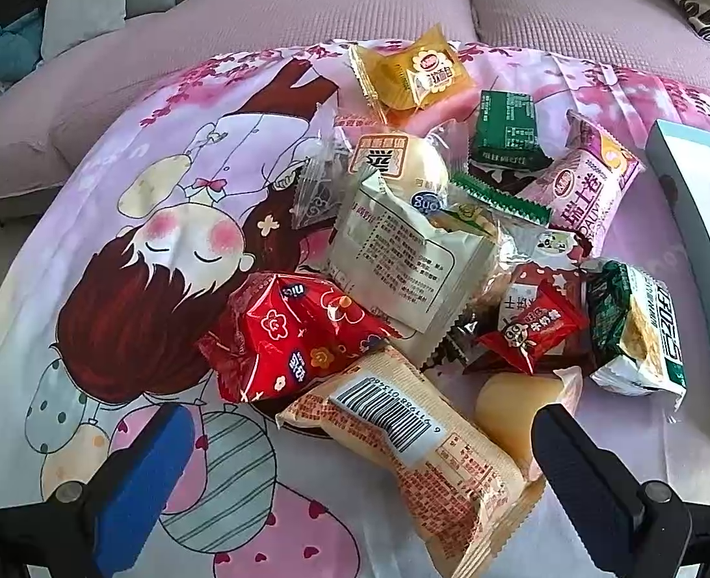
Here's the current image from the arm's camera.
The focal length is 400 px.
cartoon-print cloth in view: Yes
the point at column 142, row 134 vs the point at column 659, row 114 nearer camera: point at column 659, row 114
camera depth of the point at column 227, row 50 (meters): 0.45
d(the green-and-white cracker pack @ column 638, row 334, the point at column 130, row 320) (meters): 0.27
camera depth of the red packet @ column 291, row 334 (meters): 0.16
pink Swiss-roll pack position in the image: column 589, row 184
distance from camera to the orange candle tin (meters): Can't see any orange candle tin
